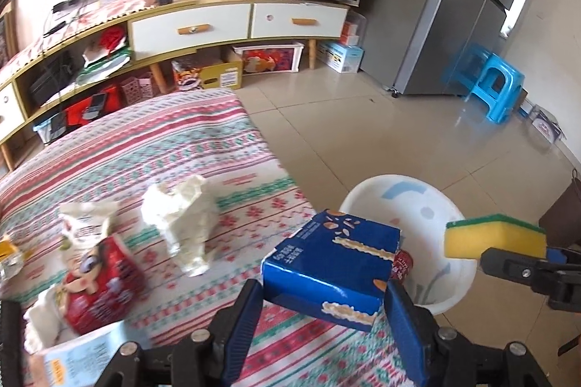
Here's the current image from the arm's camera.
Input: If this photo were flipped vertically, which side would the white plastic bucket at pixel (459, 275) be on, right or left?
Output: right
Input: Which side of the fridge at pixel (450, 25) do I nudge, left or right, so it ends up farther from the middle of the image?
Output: left
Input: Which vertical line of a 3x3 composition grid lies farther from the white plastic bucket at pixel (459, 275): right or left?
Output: left
